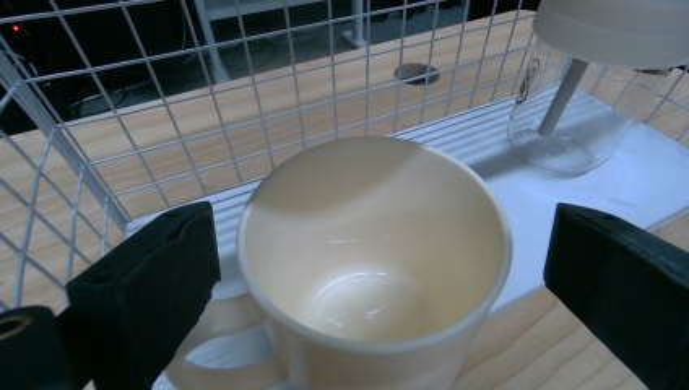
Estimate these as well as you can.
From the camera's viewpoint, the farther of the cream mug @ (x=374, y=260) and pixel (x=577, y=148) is pixel (x=577, y=148).
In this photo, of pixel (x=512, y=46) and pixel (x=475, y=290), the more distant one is pixel (x=512, y=46).
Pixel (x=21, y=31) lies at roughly 127.0 centimetres from the camera.
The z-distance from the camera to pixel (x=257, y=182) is 25.2 centimetres.
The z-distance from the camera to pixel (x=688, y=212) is 24.4 centimetres.
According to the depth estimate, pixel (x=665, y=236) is 23.2 centimetres from the camera.
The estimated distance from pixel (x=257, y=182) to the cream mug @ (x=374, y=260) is 11.9 centimetres.
